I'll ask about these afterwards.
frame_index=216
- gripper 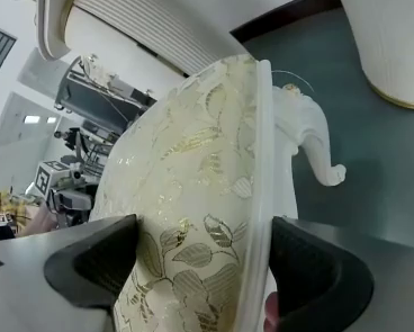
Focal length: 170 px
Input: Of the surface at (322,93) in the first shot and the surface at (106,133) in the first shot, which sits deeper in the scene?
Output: the surface at (106,133) in the first shot
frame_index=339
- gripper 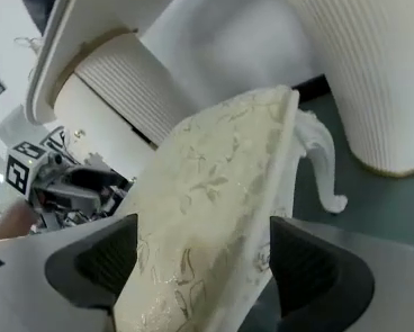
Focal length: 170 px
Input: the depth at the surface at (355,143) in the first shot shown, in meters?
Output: 0.363 meters
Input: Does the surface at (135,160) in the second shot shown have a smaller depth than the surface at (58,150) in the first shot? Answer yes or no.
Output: yes
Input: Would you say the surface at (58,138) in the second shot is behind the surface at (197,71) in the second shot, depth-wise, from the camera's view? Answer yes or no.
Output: yes
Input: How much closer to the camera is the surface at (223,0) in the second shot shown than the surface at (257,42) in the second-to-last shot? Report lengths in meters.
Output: 0.264 meters
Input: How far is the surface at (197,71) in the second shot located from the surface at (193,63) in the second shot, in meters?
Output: 0.047 meters
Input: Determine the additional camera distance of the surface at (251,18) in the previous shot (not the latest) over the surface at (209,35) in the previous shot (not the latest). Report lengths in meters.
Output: 0.193 meters
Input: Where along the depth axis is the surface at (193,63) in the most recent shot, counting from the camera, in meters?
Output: 0.750 meters
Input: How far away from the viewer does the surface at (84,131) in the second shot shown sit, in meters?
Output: 0.422 meters
